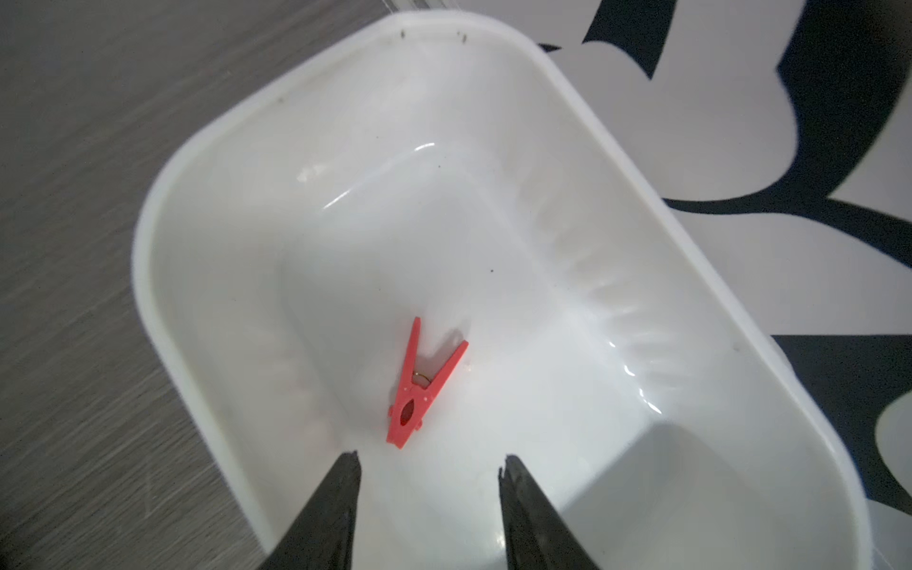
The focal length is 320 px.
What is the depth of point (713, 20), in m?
0.180
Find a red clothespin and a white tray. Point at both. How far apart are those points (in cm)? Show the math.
Red clothespin: at (416, 396), depth ≈ 15.3 cm
White tray: at (419, 181), depth ≈ 16.7 cm
Difference in the image plane ≈ 10.1 cm
Depth difference = 16.7 - 15.3 = 1.4 cm
Total distance = sqrt(difference in the image plane^2 + depth difference^2) = sqrt(10.1^2 + 1.4^2) = 10.2 cm
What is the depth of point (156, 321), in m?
0.103
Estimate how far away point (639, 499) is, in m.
0.153
